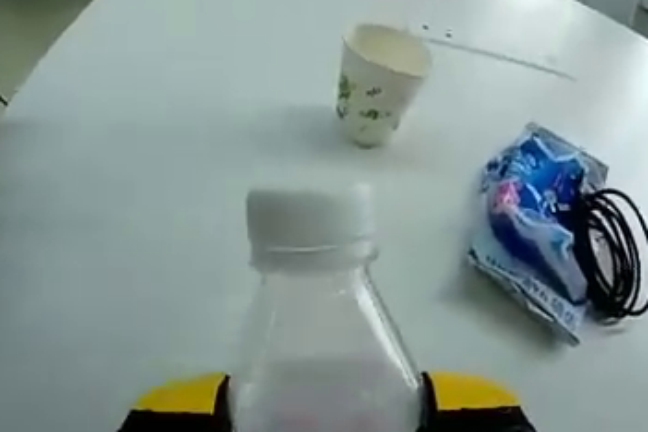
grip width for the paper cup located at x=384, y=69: 0.058m.
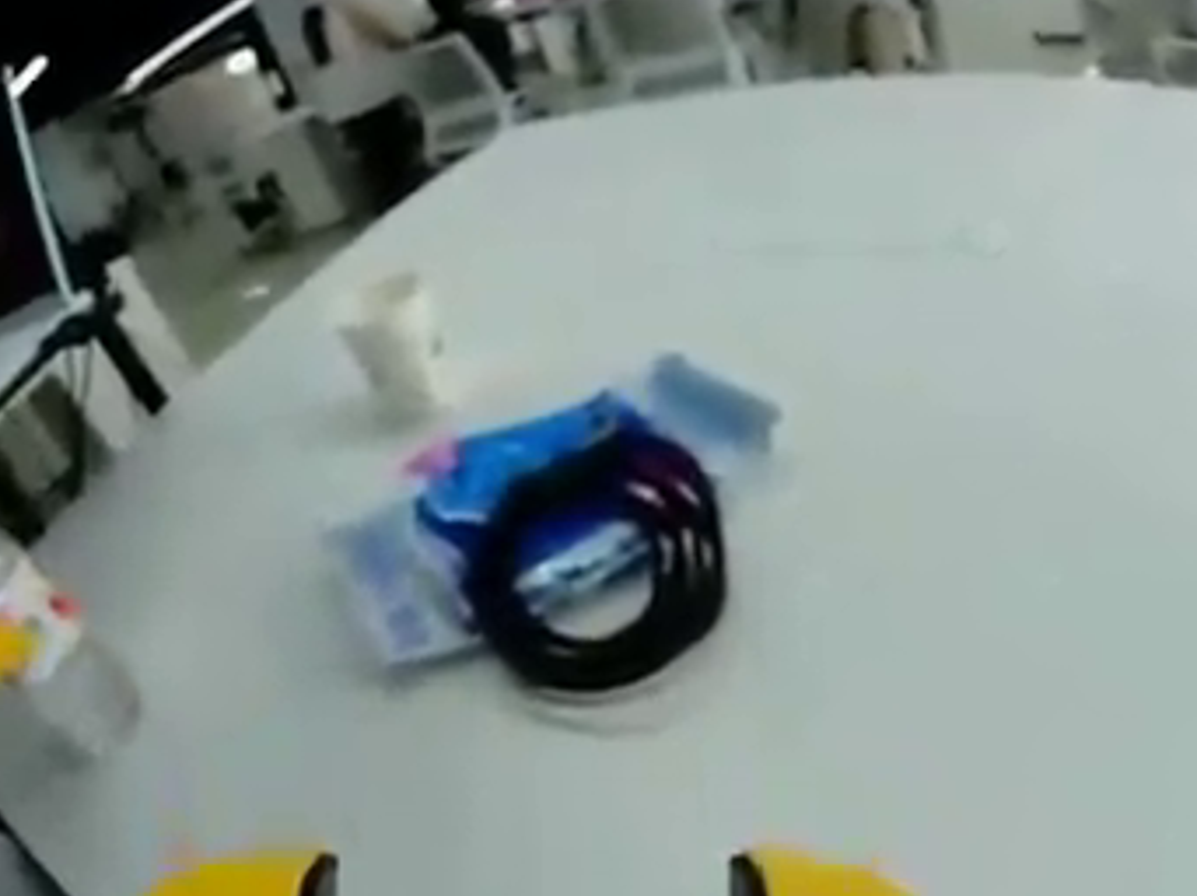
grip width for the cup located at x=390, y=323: 0.055m.
